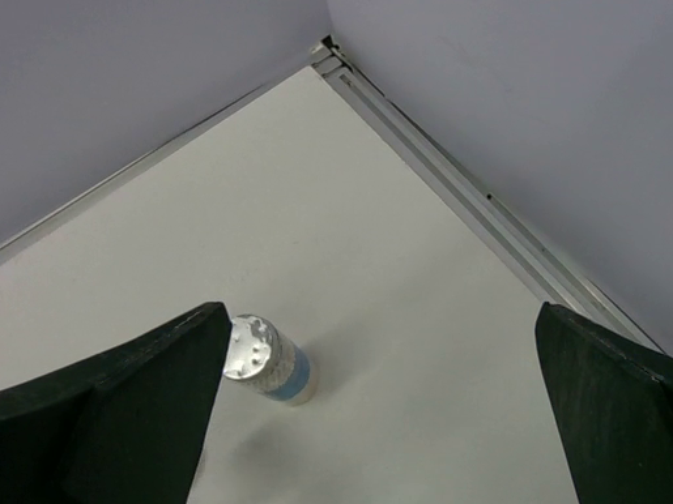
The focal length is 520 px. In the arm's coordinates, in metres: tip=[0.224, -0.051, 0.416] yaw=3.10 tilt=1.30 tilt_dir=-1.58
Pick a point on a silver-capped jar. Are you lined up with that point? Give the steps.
Silver-capped jar: at (265, 359)
Spot straight below the gripper: (438, 438)
Gap right in the picture ≈ -0.134 m
Gap up in the picture ≈ 0.050 m
Picture right, in the arm's axes = (cos(yaw), sin(yaw)) = (cos(3.10), sin(3.10)) = (-0.999, 0.042)
Picture up, in the arm's axes = (-sin(yaw), cos(yaw)) = (-0.042, -0.999)
Move = gap right × picture right + gap up × picture up = -0.134 × (-0.999, 0.042) + 0.050 × (-0.042, -0.999) = (0.132, -0.056) m
New position = tip + move = (0.224, -0.051) + (0.132, -0.056) = (0.356, -0.107) m
Distance to move = √(0.132² + (-0.056)²) = 0.143 m
Lined up (within 0.02 m)? 0.143 ≥ 0.02, so no
